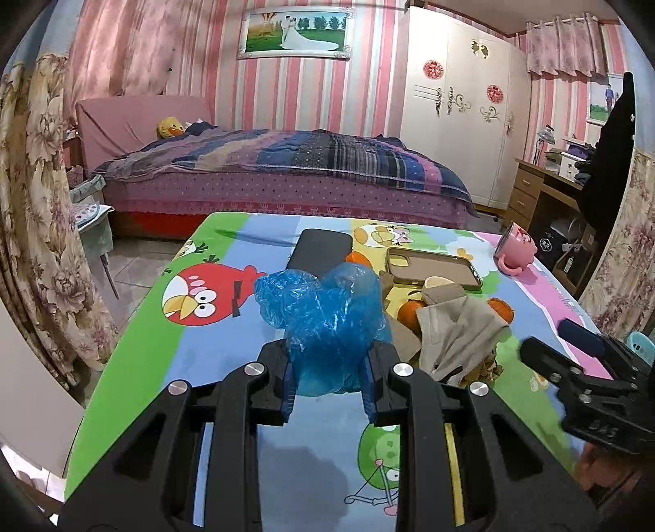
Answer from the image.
is the spot at 263,325 nearer to camera compared to the spot at 137,237
[1] Yes
[2] No
Answer: 1
closer one? the spot at 457,352 / the spot at 385,152
[1] the spot at 457,352
[2] the spot at 385,152
Answer: 1
Please tell me the depth of the spot at 303,199 as seen from the camera.
[1] 507 mm
[2] 237 mm
[3] 1088 mm
Answer: 3
what depth is the spot at 483,267 at
[1] 1816 mm
[2] 829 mm
[3] 3979 mm
[4] 378 mm
Answer: 4
Does the spot at 294,349 fall at a range of less than 50 mm from the camera?
[1] No
[2] Yes
Answer: 1
